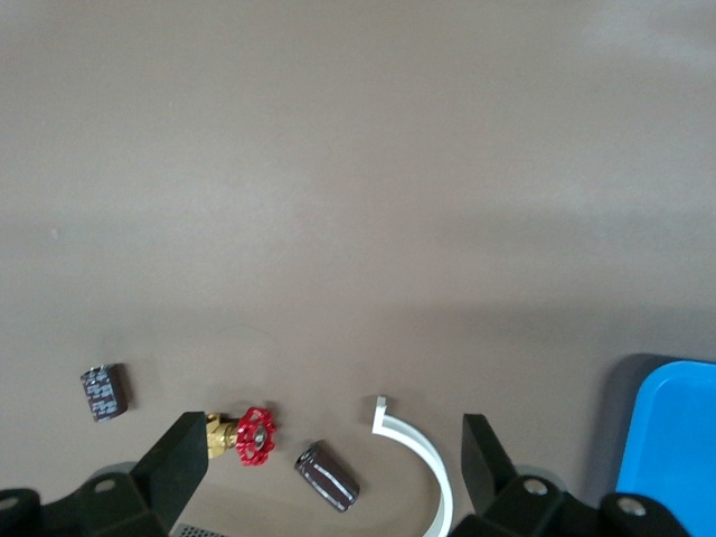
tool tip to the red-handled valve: 246 millimetres
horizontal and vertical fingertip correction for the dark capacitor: left by 21 millimetres; down by 147 millimetres
